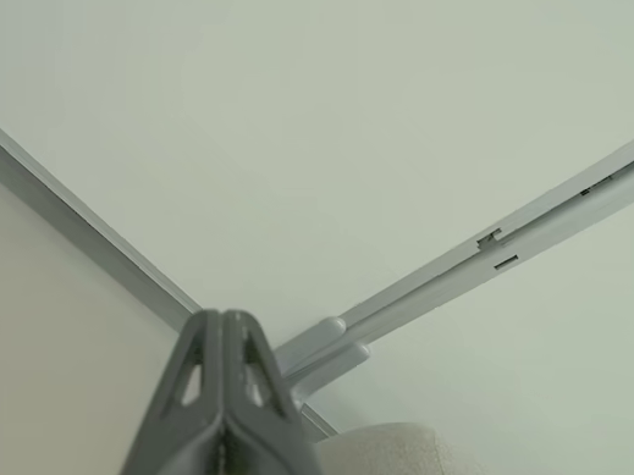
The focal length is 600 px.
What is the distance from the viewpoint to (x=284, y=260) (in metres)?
0.894

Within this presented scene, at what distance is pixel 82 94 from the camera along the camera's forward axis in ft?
2.417

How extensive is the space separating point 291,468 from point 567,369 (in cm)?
105.9

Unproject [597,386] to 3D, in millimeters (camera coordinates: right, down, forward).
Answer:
(457, 248, 1059)

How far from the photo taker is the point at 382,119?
2.593 ft

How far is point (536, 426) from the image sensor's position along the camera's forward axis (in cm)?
110.7

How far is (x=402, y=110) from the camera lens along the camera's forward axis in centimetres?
78.8

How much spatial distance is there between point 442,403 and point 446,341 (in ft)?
0.476

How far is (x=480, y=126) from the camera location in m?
0.808

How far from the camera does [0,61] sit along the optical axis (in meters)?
0.706

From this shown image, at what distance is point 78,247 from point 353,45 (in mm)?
479

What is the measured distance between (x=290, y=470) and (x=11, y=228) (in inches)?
32.15

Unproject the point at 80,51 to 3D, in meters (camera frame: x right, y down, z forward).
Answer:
(-0.283, -0.226, 0.710)

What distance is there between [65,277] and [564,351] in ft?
2.553

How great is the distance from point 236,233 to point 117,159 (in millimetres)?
196

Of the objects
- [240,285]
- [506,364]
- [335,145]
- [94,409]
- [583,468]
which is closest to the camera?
[94,409]

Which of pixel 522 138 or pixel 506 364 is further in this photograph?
pixel 506 364

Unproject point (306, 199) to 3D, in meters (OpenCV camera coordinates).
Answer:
(-0.016, -0.052, 0.842)

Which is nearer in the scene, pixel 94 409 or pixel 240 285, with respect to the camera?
pixel 94 409

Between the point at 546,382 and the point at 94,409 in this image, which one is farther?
the point at 546,382

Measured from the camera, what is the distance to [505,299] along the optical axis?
37.51 inches

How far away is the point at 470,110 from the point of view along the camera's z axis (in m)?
0.794

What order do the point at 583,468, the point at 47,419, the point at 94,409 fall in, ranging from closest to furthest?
the point at 47,419 → the point at 94,409 → the point at 583,468
